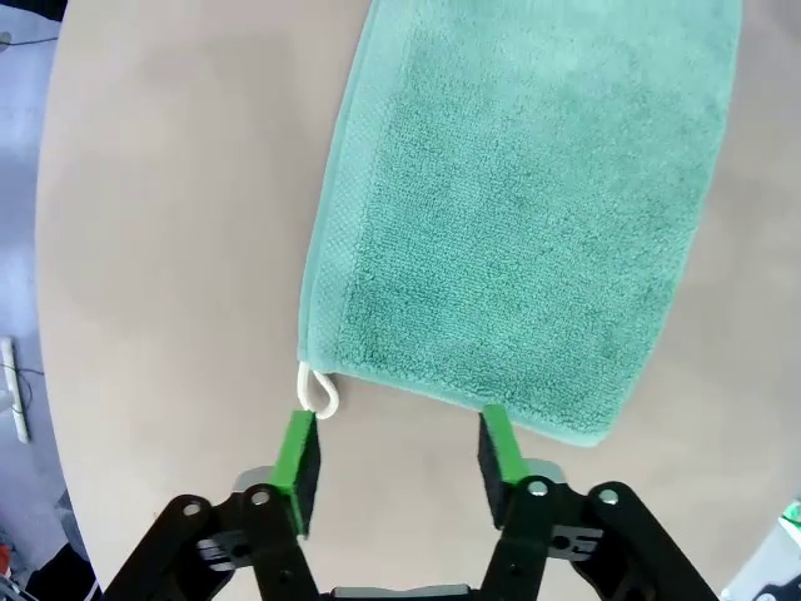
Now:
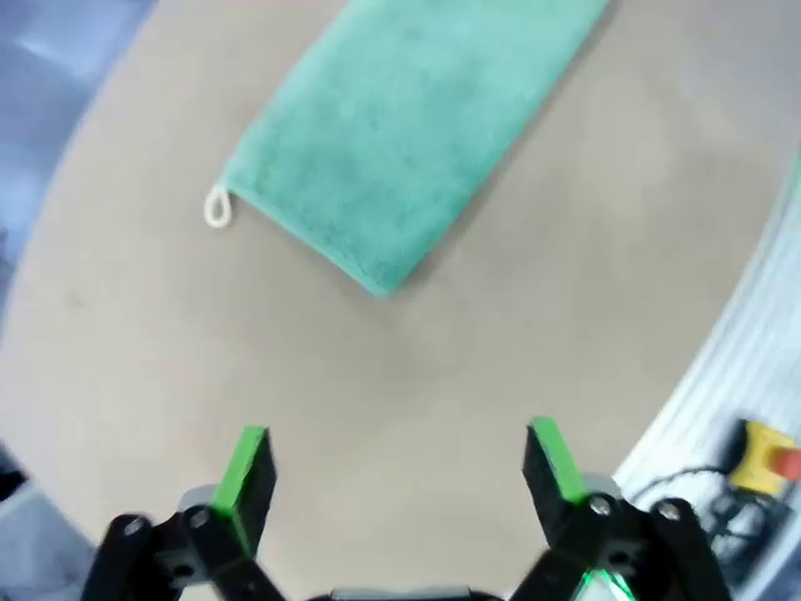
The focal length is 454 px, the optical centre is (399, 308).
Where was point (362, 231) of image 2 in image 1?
[545, 359]
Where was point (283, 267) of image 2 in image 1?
[445, 435]
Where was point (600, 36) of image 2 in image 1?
out of view
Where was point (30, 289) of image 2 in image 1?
[98, 518]
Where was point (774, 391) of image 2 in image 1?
out of view
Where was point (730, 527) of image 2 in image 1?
out of view
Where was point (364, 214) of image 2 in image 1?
[543, 337]
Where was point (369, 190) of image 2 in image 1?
[542, 302]
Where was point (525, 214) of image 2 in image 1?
[736, 264]
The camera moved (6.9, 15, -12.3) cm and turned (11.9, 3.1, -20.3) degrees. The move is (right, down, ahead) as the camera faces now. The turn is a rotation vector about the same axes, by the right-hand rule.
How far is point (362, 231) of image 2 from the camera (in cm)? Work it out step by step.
Same point in image 1: (545, 359)
Lens distortion: small
Without the rotation = (545, 359) rotated by (-11.9, -3.1, 20.3) degrees = (482, 501)
Parallax in y = 501 - 231 = 270 px
Pixels from centre = 501 - 308 = 193 px
Depth = (focal length × move down - pixels from centre × move ahead) / parallax = (454 × 15 - 193 × (-12.3)) / 270 = (6810 - (-2373.9)) / 270 = 9183.9 / 270 = 34.0 cm
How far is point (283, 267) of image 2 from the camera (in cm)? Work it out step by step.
Same point in image 1: (445, 435)
Lens distortion: small
Without the rotation = (445, 435) rotated by (-11.9, -3.1, 20.3) degrees = (355, 547)
Parallax in y = 547 - 267 = 280 px
Pixels from centre = 547 - 308 = 239 px
Depth = (focal length × move down - pixels from centre × move ahead) / parallax = (454 × 15 - 239 × (-12.3)) / 280 = (6810 - (-2939.7)) / 280 = 9749.7 / 280 = 34.8 cm
